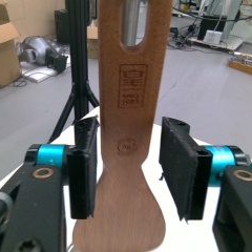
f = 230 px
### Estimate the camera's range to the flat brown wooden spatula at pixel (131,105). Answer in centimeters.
9.7 centimeters.

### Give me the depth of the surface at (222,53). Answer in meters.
3.304 meters.

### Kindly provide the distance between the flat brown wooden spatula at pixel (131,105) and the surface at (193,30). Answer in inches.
155.1 inches.

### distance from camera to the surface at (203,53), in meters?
3.226 meters.

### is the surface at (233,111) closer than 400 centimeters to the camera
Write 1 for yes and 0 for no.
1

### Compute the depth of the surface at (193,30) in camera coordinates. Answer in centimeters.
360.7 centimeters.

